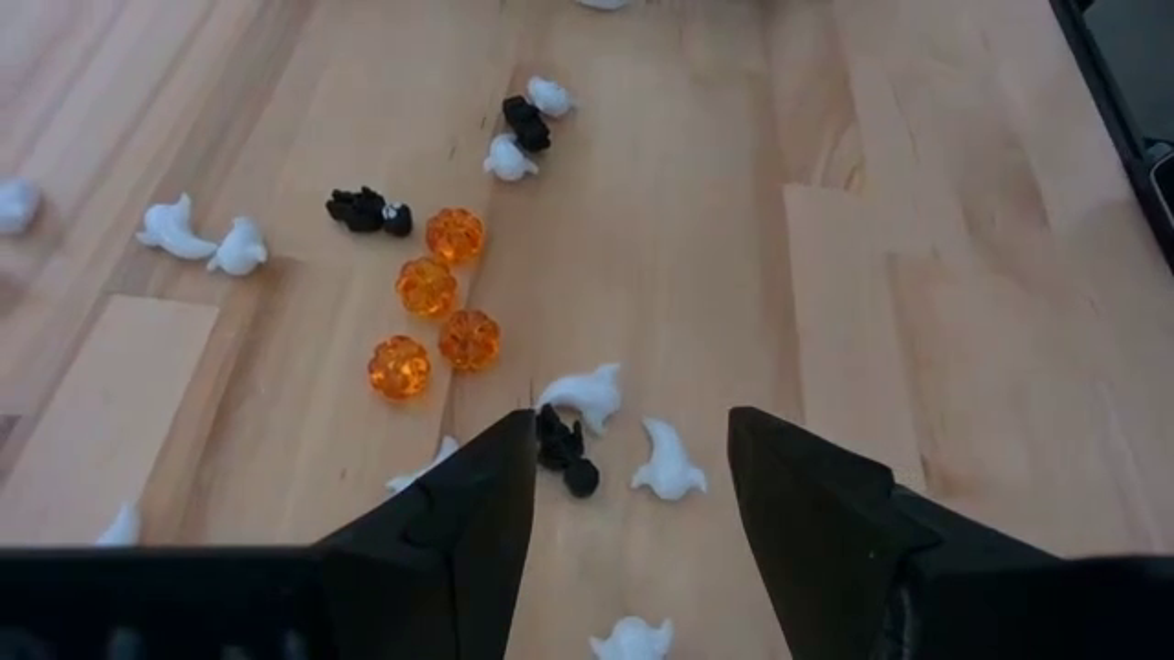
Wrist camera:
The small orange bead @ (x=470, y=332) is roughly 23 mm across.
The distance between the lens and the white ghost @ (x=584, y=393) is 219 mm.
